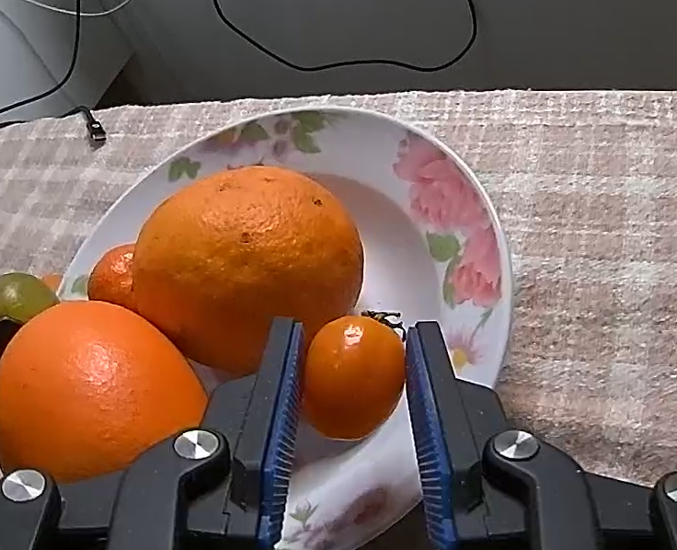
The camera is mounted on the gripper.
Input: How far is the small orange tomato-like fruit at [352, 377] from where the picture was taken in cm? Just the number.
Output: 11.8
Input: closer one? the spot at pixel [469, 300] / the spot at pixel [413, 69]
Output: spot at pixel [469, 300]
Input: Of the spot at pixel [102, 42] and the spot at pixel [445, 316], which lies nearer to the camera?
Output: spot at pixel [445, 316]
Input: Straight-line distance, the small orange tomato-like fruit at [352, 377] to the spot at pixel [413, 69] in cm? Just the number.
Output: 52.3
Input: Would you say the spot at pixel [563, 182] sits under 10 cm away from the camera?
Output: no
